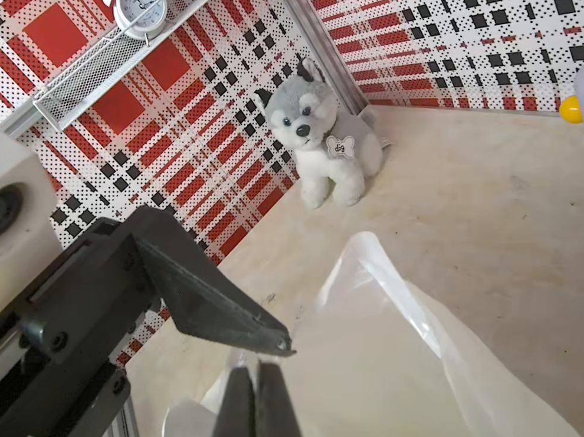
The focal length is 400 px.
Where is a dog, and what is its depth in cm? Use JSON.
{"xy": [332, 143], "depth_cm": 64.0}
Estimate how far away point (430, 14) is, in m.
0.628
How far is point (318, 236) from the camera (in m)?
0.676
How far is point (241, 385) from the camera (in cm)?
8.4
